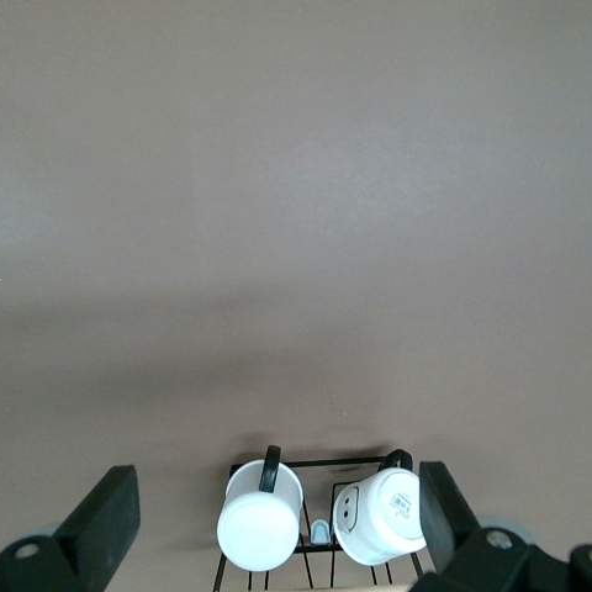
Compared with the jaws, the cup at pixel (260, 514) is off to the left.
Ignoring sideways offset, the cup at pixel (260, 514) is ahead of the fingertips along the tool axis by 31 centimetres.
